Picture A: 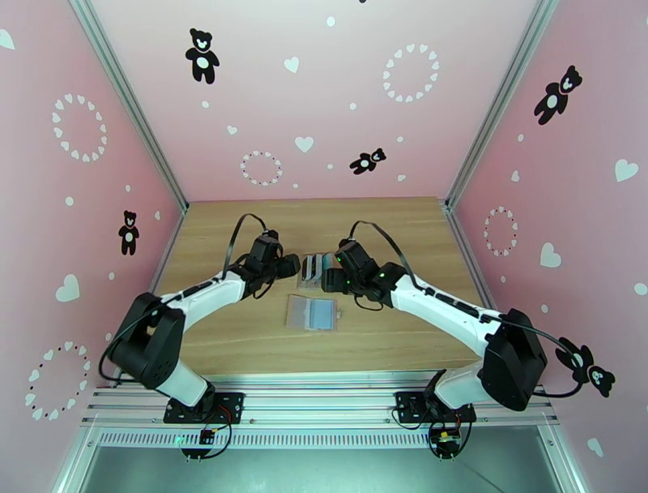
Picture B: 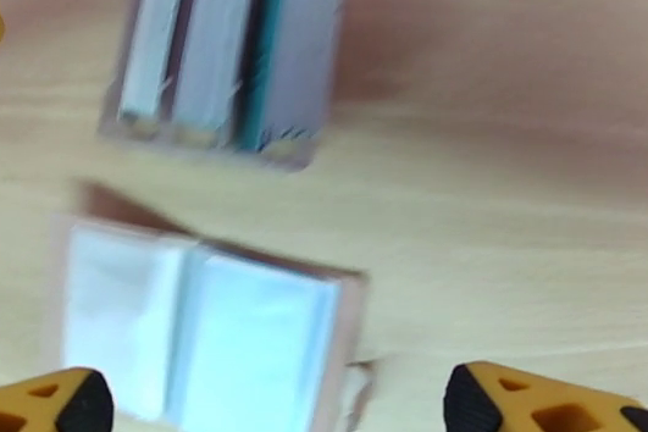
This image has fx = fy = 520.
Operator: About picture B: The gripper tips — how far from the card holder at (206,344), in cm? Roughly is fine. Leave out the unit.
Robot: 15
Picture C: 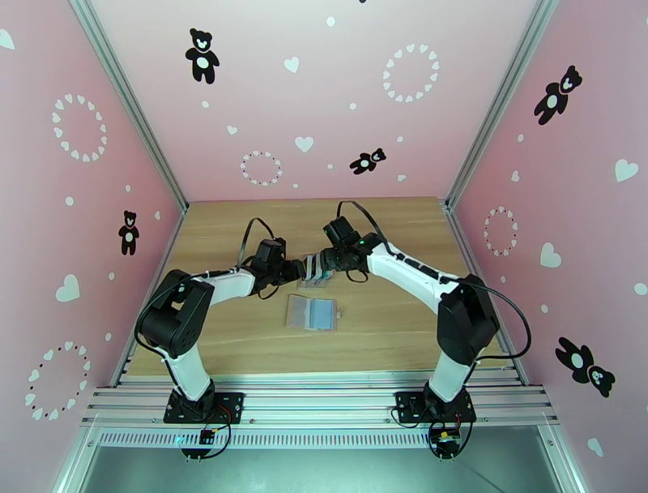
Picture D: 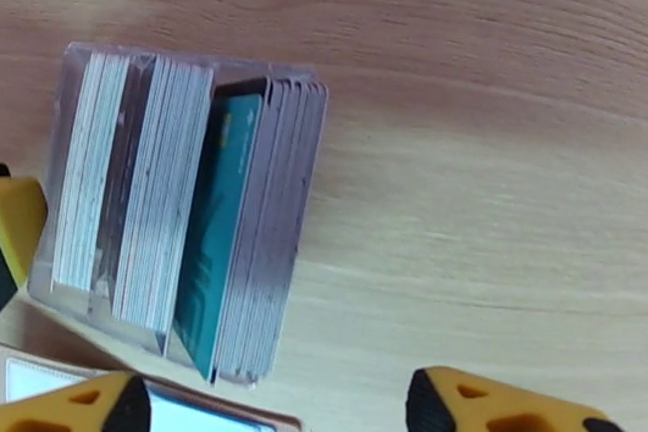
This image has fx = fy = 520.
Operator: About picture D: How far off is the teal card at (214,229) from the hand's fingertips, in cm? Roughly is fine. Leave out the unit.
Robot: 7
